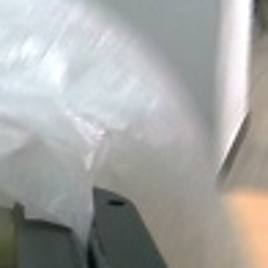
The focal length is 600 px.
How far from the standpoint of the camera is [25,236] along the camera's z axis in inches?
3.72

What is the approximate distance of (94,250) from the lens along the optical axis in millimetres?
89

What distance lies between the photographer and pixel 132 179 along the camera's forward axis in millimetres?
138

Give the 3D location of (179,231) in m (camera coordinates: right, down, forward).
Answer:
(0.010, 0.024, 0.147)

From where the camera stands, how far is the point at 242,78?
8.062 feet

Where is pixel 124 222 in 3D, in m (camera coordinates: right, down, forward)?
(-0.002, 0.015, 0.098)

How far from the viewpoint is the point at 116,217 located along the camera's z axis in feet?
0.34

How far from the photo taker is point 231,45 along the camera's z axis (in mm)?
2132

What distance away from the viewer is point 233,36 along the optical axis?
2153 millimetres

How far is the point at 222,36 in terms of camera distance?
1963 mm

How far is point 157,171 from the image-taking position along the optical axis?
0.472 feet

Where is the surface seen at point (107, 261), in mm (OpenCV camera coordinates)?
(-4, 18, 84)
